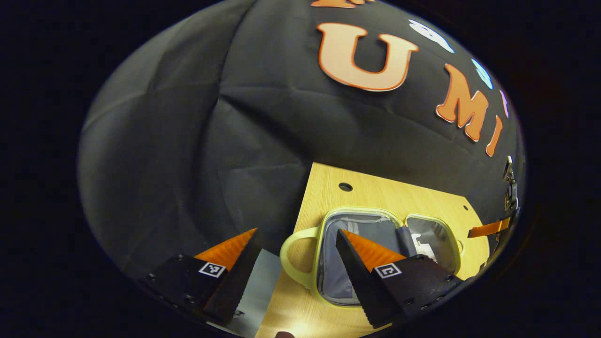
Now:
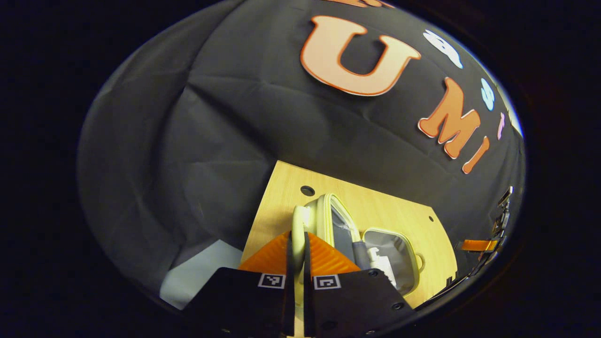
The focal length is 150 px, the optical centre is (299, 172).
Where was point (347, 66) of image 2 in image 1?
[361, 67]
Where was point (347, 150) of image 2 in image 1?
[378, 145]
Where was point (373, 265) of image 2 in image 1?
[417, 251]
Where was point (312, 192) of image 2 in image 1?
[349, 188]
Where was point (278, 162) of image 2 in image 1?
[314, 164]
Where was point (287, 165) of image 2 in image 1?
[323, 166]
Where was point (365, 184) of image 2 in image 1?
[399, 178]
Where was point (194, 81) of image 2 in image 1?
[225, 92]
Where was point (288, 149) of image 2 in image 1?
[322, 150]
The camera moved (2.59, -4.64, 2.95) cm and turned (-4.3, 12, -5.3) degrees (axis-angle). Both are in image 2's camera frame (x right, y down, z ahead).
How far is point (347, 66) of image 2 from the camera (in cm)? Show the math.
Same point in image 1: (361, 67)
Lens distortion: too large to triangulate
Depth ≈ 32.2 cm
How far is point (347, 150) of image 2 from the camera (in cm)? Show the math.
Same point in image 1: (378, 145)
Lens distortion: too large to triangulate
Depth ≈ 53.9 cm
